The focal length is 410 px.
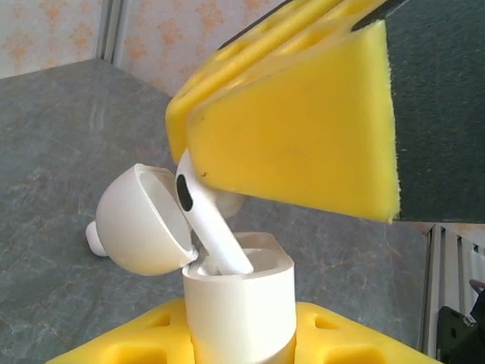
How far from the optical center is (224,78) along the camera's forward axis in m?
0.09

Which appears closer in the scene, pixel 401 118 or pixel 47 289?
pixel 401 118

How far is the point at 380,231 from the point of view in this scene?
64.4cm

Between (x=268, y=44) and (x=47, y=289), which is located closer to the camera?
(x=268, y=44)

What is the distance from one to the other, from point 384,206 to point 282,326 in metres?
0.03

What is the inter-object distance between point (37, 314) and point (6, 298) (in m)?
0.03

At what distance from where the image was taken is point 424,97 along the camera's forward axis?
6.7 cm

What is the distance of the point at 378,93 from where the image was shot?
0.06m

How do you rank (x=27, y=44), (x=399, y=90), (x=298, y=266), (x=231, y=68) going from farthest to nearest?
(x=27, y=44)
(x=298, y=266)
(x=231, y=68)
(x=399, y=90)

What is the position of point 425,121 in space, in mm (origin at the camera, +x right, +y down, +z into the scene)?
(31, -10, 68)

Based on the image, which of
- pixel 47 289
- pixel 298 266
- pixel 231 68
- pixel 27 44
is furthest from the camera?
pixel 27 44

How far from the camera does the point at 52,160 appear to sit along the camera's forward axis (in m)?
0.52

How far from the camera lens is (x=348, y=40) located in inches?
2.49

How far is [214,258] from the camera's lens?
0.239ft

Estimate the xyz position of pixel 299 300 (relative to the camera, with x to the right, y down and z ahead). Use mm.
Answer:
(66, 135, 469)

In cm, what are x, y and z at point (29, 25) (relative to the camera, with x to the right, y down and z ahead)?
(-35.4, -26.0, 66.6)

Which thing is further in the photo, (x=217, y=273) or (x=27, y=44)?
(x=27, y=44)

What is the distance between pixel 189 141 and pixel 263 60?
26 millimetres

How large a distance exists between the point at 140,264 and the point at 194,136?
2.5cm

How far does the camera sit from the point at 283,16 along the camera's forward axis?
10.9 centimetres

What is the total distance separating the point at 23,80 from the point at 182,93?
0.67 metres

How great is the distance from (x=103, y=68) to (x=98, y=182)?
1.150ft

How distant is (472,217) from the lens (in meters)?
0.08
